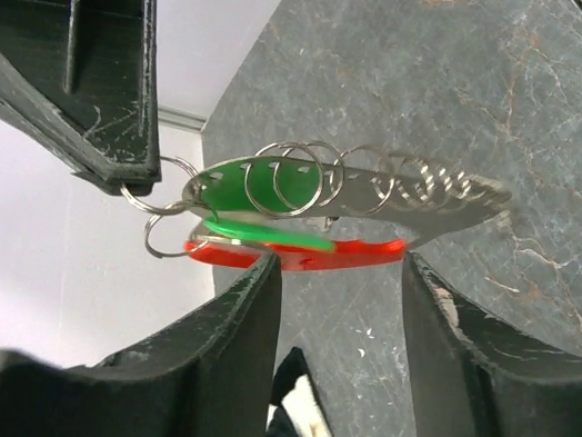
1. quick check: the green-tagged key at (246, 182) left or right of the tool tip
Left
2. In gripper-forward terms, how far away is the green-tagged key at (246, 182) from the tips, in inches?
Approx. 0.7 in
